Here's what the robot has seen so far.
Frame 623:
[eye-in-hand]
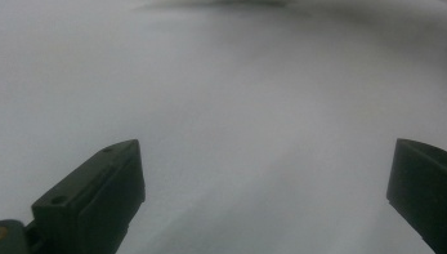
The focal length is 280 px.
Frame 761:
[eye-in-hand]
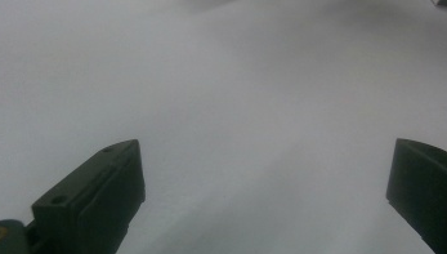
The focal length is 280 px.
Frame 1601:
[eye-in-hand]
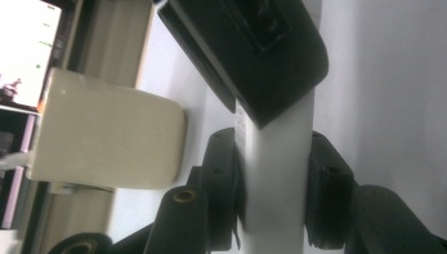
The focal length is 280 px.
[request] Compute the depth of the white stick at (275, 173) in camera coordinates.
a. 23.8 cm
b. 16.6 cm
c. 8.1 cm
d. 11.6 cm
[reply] c. 8.1 cm
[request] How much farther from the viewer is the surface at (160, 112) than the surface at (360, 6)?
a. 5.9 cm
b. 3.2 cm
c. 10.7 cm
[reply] c. 10.7 cm
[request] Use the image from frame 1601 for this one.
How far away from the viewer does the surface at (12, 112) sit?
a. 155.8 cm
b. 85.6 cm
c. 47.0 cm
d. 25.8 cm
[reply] a. 155.8 cm
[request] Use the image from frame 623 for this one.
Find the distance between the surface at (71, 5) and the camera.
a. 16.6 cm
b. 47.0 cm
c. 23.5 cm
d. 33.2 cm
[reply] c. 23.5 cm
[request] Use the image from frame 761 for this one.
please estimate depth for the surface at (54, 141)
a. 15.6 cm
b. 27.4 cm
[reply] a. 15.6 cm
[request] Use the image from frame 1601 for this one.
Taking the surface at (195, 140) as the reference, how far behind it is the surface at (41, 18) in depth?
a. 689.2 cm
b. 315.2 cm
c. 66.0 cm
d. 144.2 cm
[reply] d. 144.2 cm
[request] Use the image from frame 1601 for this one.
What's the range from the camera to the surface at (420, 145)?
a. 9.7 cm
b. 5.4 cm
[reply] a. 9.7 cm
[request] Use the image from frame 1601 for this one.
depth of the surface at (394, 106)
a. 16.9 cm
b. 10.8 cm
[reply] b. 10.8 cm
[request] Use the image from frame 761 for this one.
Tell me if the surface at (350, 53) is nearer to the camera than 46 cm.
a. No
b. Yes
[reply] b. Yes
